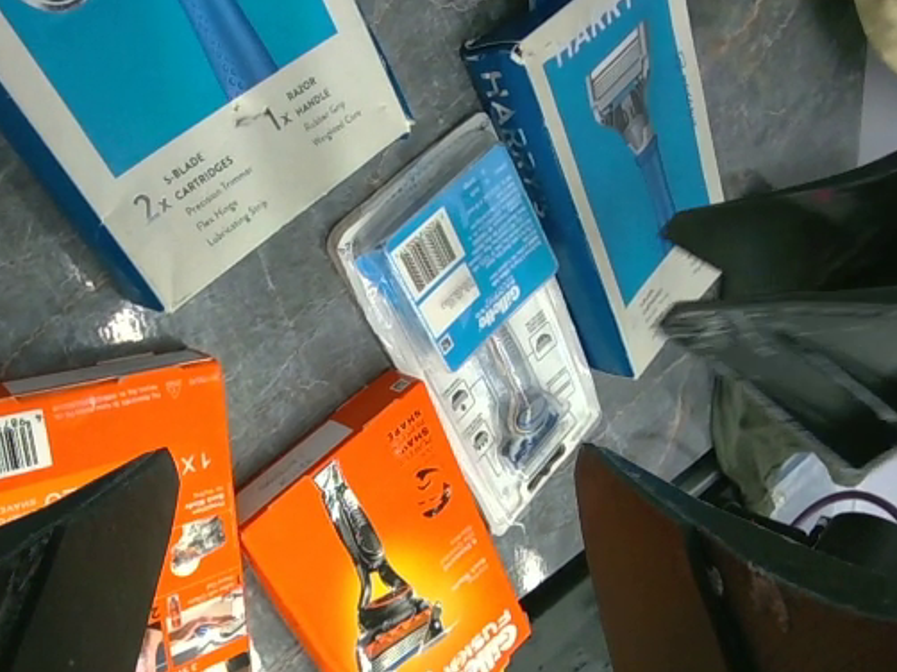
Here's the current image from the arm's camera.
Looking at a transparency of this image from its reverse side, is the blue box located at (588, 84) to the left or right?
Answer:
left
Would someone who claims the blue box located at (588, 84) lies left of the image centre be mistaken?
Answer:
yes
